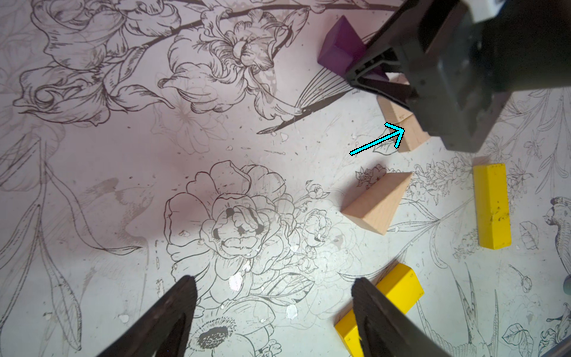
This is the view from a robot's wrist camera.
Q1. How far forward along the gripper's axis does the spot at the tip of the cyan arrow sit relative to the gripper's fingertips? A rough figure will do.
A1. Looks like 0.13 metres.

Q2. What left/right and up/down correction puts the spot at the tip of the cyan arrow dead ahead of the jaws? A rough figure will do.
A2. That's 0.12 metres right and 0.04 metres up.

